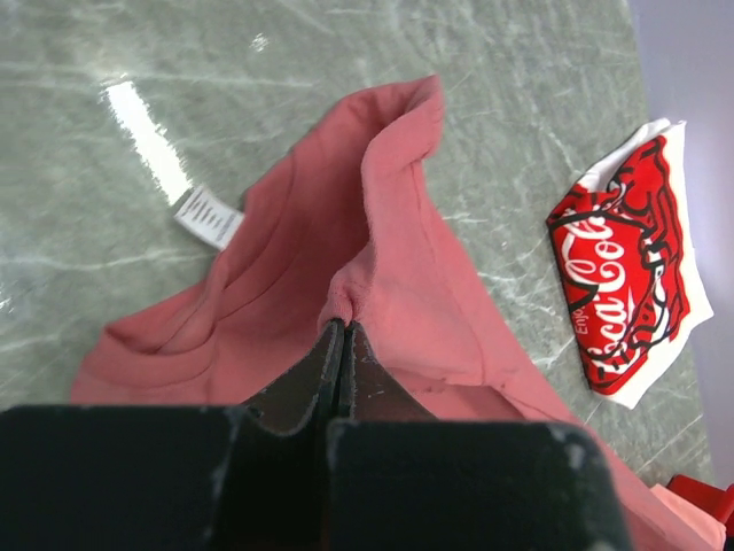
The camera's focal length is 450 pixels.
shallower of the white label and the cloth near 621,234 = The white label.
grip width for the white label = 3.2 cm.
